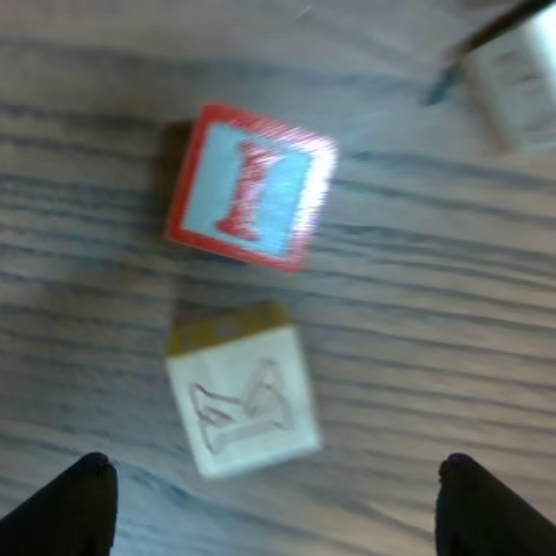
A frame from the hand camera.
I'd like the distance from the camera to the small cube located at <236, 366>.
0.117 m.
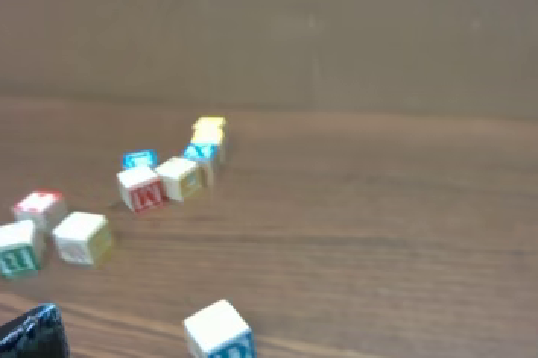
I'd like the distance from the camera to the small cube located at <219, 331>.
0.290 m.
